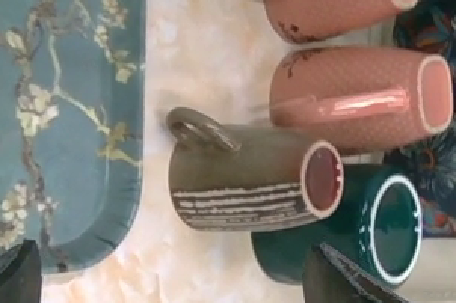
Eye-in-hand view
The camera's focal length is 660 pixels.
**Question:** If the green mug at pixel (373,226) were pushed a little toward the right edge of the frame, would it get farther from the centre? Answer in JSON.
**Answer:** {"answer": "yes"}

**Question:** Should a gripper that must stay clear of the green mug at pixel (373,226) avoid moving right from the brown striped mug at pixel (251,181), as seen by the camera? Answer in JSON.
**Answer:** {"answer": "yes"}

